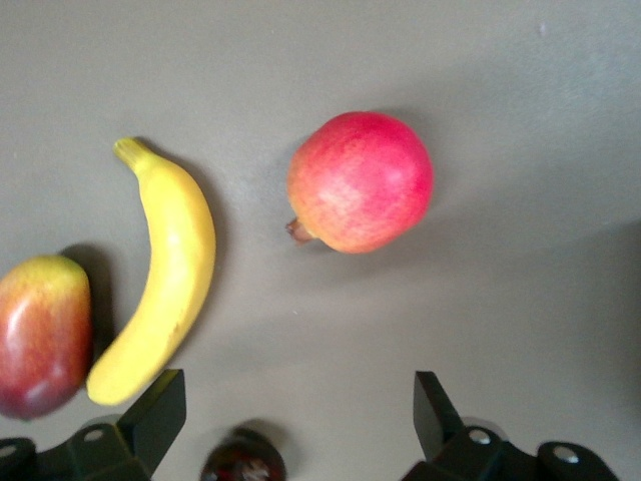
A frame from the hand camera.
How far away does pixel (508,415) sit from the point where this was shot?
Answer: 27.7 centimetres.
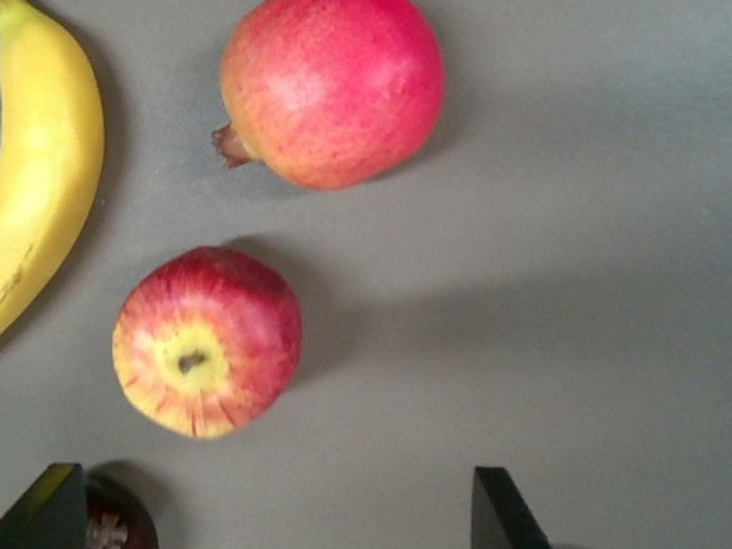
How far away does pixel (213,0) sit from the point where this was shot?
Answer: 26.9 centimetres.
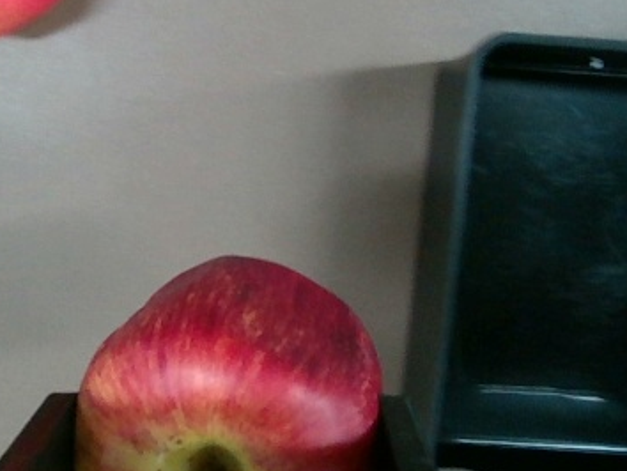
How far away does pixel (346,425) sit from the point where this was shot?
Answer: 14.0 centimetres.
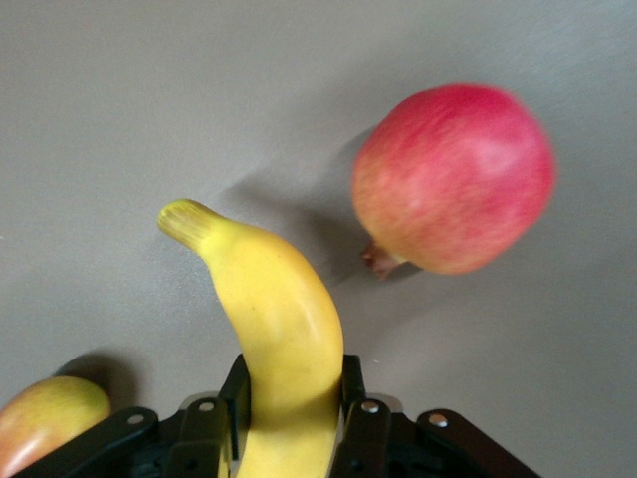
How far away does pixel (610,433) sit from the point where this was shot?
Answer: 21.4 centimetres.
